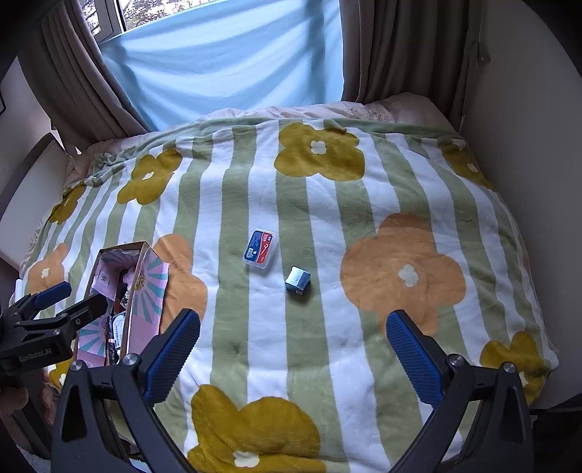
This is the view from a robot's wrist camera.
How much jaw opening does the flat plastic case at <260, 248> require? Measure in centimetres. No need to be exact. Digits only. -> 6
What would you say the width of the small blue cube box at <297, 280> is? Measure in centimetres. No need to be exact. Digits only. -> 5
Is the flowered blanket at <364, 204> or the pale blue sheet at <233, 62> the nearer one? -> flowered blanket
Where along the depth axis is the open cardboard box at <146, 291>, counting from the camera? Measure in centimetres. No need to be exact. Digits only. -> 37
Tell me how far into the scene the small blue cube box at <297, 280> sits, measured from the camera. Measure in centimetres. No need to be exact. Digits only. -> 41
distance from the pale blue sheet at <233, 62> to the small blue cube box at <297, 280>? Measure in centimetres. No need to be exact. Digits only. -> 98
